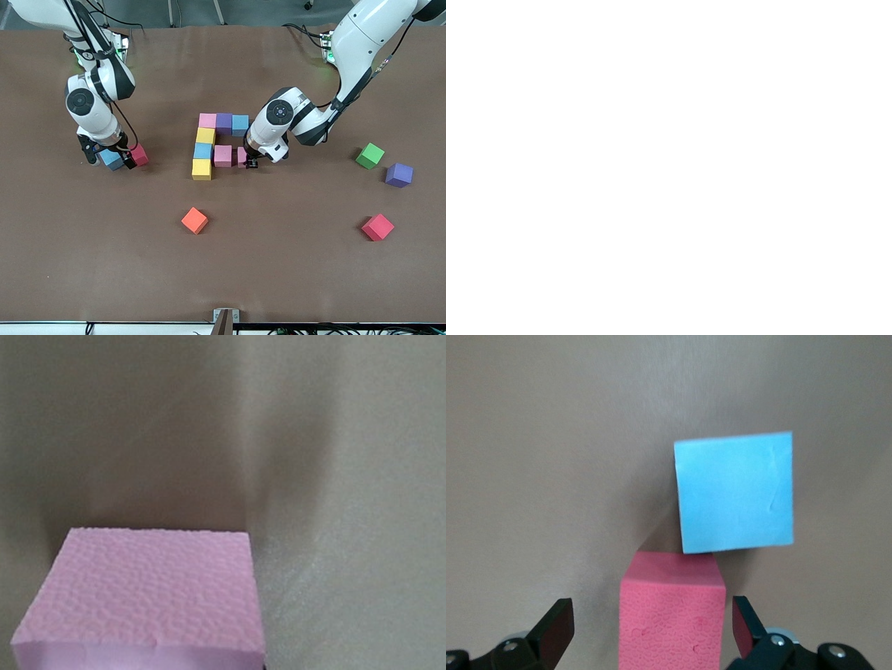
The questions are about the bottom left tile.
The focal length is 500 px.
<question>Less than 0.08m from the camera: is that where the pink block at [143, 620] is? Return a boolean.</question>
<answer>False</answer>
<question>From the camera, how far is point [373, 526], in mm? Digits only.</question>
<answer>169</answer>
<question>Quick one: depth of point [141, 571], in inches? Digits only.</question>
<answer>5.5</answer>
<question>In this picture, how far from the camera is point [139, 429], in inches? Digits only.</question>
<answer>6.2</answer>
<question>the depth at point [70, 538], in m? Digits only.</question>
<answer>0.156</answer>
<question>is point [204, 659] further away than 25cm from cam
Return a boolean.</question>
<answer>False</answer>
